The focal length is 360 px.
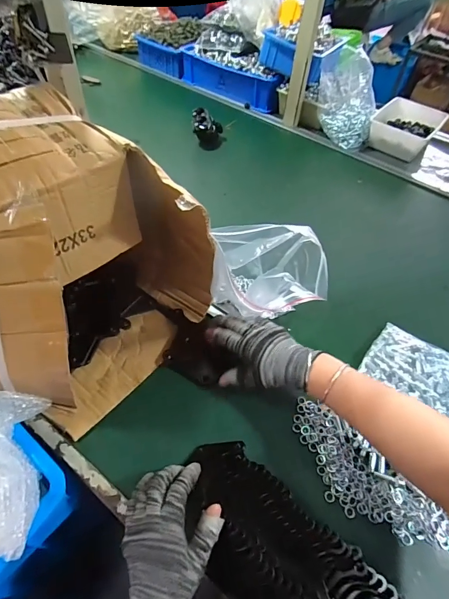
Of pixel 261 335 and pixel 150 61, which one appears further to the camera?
pixel 150 61

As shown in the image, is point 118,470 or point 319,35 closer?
point 118,470

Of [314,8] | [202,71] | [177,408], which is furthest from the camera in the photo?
[202,71]

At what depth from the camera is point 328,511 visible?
43.9 cm

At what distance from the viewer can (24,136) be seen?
0.361 metres

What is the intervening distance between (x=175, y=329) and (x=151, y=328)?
3.9cm

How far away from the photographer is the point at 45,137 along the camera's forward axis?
0.370 m

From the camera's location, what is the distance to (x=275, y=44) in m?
0.966

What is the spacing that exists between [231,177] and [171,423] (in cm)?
61.9

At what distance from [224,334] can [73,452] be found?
0.802 ft

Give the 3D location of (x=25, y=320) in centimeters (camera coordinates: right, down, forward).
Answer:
(-20.7, 2.2, 37.6)

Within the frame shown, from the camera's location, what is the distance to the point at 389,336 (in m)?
0.579

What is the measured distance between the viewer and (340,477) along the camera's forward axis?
1.503 ft

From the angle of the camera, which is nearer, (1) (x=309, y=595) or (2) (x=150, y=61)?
(1) (x=309, y=595)

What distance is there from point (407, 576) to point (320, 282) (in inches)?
13.45

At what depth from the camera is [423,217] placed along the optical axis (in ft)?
2.646

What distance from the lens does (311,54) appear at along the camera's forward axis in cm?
92.5

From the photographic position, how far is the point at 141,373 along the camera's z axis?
531mm

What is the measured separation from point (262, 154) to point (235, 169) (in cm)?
10.2

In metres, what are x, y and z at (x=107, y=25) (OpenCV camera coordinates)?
(-0.417, -0.978, 1.297)

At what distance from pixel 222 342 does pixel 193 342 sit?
6.8 cm

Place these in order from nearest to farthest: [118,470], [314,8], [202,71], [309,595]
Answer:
[309,595] < [118,470] < [314,8] < [202,71]

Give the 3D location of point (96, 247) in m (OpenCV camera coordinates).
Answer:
(-0.151, -0.061, 0.427)
